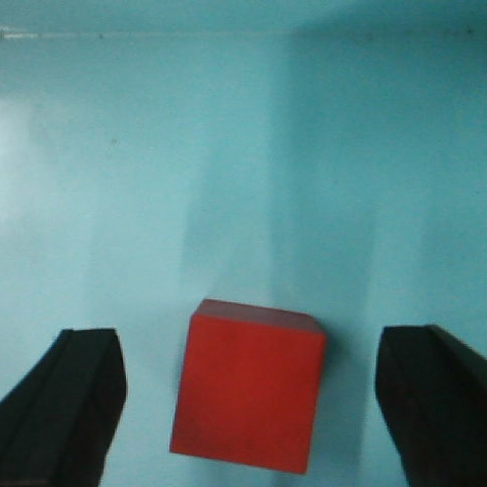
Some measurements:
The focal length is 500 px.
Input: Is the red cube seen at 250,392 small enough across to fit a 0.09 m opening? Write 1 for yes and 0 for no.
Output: 1
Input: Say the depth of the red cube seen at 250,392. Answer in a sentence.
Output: The red cube seen at 250,392 sits 14.1 cm from the camera.
